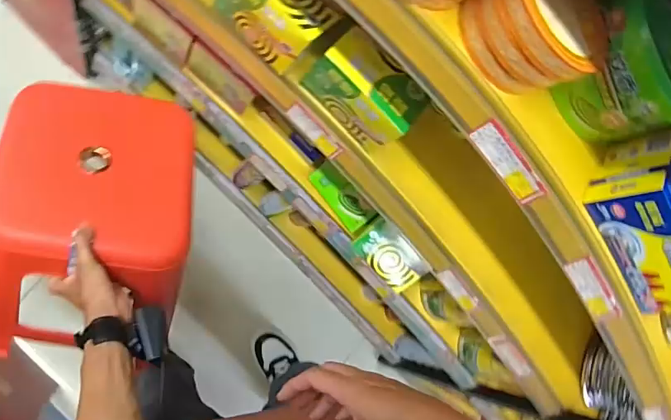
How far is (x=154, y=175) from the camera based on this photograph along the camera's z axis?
2.151ft

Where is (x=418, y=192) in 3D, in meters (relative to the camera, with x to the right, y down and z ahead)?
(0.116, -0.023, 0.698)

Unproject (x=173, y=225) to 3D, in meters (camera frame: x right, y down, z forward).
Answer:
(-0.211, 0.020, 0.642)

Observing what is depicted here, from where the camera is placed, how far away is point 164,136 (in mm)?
687

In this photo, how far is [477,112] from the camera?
45.5 cm

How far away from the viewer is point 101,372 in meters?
0.446

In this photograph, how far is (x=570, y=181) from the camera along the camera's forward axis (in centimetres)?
48.5

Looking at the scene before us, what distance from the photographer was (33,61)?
1170mm

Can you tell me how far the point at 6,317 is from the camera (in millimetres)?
670

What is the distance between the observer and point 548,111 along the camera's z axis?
0.469 m

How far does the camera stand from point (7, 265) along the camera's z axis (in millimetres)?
565

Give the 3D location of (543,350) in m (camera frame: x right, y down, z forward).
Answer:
(0.358, 0.220, 0.772)
